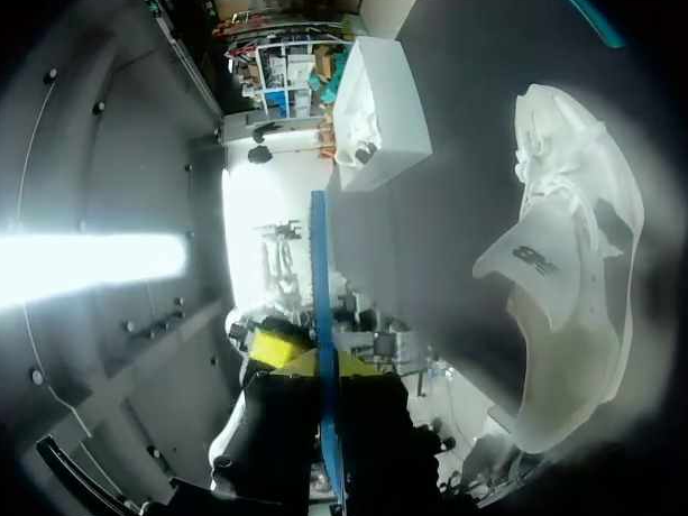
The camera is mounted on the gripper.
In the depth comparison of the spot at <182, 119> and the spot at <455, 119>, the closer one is the spot at <455, 119>.
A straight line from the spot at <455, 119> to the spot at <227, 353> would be 5.15 metres long.
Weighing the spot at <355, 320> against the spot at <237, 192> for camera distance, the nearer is the spot at <355, 320>.
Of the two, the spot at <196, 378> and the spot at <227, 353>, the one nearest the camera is the spot at <196, 378>.
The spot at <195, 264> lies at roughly 3.60 metres from the camera.
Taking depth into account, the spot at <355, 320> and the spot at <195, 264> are 2.91 metres apart.
